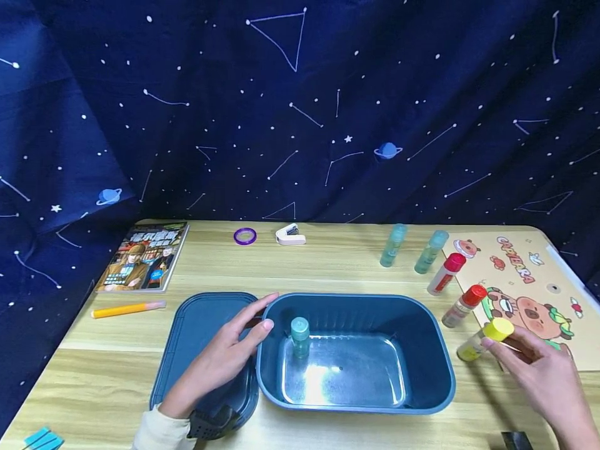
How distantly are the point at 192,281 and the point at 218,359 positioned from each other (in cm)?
28.5

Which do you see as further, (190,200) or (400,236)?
(190,200)

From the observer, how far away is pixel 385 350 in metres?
0.504

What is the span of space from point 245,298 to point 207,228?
24.2 centimetres

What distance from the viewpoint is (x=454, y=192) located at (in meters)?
0.645

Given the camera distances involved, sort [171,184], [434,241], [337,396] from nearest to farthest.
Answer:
[337,396] → [434,241] → [171,184]

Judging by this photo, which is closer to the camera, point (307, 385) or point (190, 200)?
point (307, 385)

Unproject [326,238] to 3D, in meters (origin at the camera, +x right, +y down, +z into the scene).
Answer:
(0.064, 0.036, 0.700)

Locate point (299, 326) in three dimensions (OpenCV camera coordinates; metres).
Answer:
(0.000, 0.159, 0.415)

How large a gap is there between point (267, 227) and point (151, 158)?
31.0 cm

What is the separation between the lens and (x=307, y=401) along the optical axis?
45.1 cm

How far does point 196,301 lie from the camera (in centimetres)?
56.2

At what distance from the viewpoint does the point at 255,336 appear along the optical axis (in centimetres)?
38.3

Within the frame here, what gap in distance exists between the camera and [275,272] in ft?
2.059

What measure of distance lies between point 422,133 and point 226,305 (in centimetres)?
49.9

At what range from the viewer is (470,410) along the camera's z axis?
44.3 centimetres

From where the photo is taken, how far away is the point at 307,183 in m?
0.625

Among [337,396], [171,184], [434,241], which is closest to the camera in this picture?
[337,396]

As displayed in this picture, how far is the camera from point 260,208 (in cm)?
68.7

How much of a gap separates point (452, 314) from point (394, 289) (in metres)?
0.110

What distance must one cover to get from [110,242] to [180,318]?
0.859 feet

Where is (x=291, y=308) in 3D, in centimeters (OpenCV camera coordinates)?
(-1.4, 14.7, 46.6)

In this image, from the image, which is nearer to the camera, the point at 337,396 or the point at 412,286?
the point at 337,396
